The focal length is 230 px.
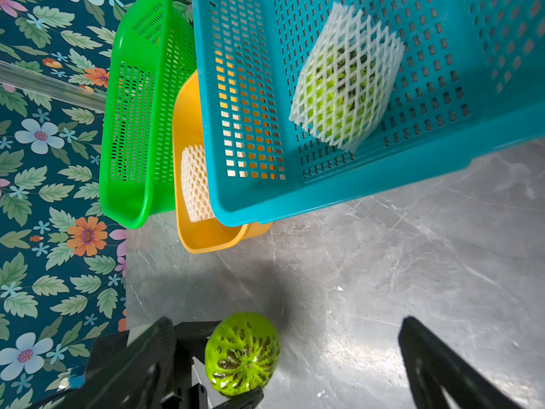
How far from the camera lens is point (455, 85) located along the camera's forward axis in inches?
7.32

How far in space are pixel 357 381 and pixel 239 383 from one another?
119 mm

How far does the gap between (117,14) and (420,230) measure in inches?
26.32

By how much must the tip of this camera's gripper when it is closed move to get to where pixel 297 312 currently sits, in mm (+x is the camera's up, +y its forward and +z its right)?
(-75, 188, 28)

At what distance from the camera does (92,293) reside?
0.680 m

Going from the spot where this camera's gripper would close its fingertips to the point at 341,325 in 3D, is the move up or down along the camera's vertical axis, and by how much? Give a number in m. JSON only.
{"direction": "down", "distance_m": 0.073}

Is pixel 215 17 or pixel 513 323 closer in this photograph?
pixel 513 323

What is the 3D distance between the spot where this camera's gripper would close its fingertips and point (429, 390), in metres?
0.054

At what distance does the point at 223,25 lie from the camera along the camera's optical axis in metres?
0.280

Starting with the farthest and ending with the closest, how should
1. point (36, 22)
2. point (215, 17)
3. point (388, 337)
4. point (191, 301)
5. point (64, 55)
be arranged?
point (64, 55) → point (36, 22) → point (191, 301) → point (215, 17) → point (388, 337)

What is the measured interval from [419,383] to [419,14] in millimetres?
269

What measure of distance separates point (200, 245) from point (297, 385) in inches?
8.15

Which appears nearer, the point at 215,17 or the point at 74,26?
the point at 215,17

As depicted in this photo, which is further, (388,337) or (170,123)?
(170,123)

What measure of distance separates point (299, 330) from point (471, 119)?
264 millimetres

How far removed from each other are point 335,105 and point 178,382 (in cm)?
29.4

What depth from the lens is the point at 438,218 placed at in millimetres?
193

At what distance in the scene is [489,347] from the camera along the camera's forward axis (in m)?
0.170

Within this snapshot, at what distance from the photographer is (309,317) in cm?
27.4

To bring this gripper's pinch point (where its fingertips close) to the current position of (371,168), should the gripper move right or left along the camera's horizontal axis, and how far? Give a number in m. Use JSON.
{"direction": "right", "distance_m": 0.053}

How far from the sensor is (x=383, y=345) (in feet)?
0.719

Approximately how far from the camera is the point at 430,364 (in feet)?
0.244

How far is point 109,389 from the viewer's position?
0.064m

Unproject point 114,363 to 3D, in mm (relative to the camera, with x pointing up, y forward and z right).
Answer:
(-44, 71, -47)

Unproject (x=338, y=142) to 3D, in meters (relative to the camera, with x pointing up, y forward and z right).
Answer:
(0.050, 0.196, 0.058)

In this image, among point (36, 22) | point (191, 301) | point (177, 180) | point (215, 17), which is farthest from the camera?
point (36, 22)

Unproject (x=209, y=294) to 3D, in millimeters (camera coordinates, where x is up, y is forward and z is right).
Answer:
(-146, 408, -109)
